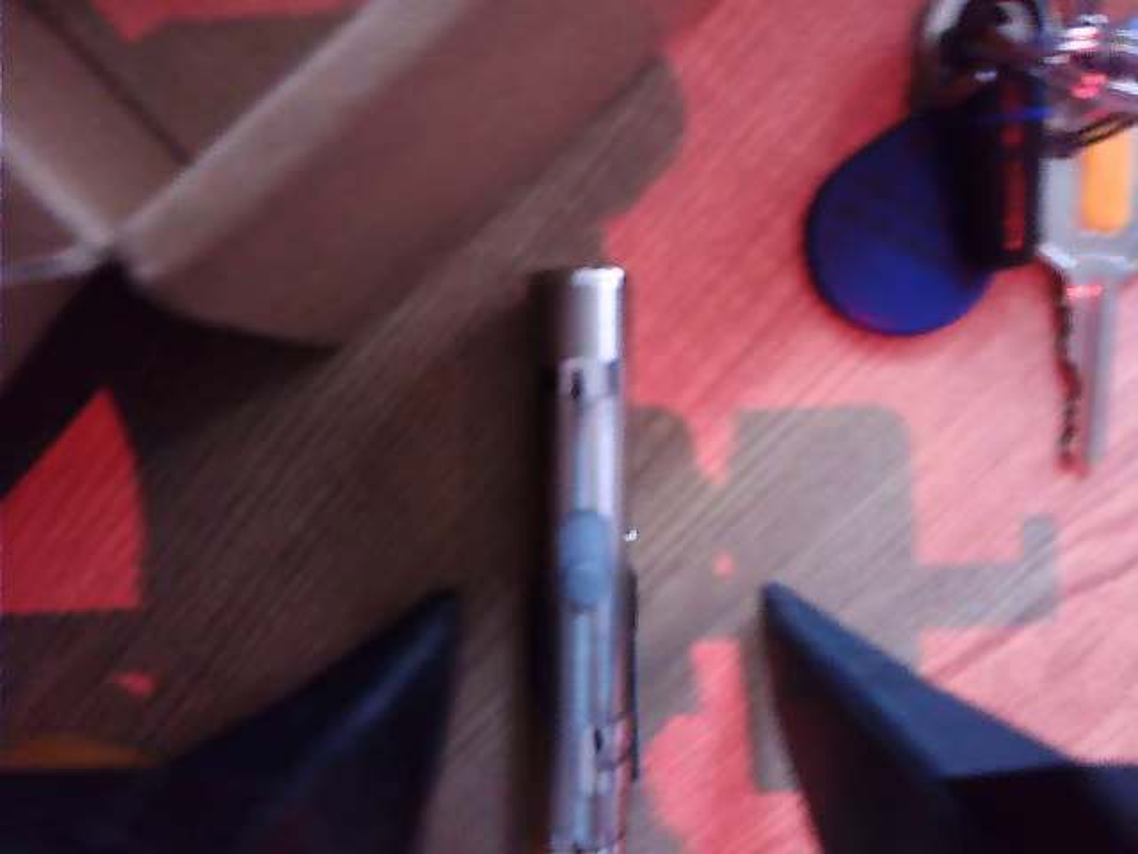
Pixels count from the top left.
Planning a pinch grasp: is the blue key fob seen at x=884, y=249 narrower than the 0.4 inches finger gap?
No.
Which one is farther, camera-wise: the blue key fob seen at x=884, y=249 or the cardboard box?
Farther: the blue key fob
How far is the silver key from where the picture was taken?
5.3 inches.
